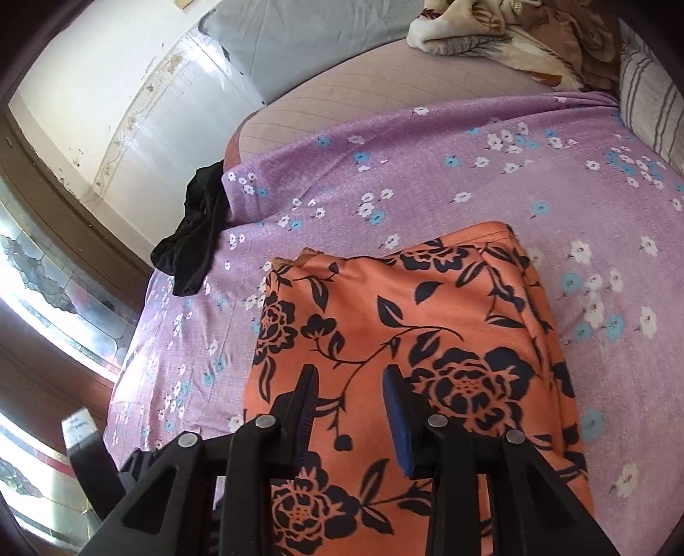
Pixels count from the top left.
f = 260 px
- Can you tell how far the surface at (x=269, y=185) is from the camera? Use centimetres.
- The surface at (x=269, y=185) appears at a camera distance of 46.7 centimetres.
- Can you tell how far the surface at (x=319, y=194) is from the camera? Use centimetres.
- The surface at (x=319, y=194) appears at a camera distance of 42.0 centimetres.
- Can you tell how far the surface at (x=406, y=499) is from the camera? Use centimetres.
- The surface at (x=406, y=499) appears at a camera distance of 10.3 centimetres.
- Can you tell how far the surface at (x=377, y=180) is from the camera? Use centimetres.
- The surface at (x=377, y=180) appears at a camera distance of 35.8 centimetres.
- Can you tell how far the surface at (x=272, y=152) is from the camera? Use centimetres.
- The surface at (x=272, y=152) appears at a camera distance of 40.7 centimetres.
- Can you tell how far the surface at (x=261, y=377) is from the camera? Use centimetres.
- The surface at (x=261, y=377) appears at a camera distance of 18.5 centimetres.
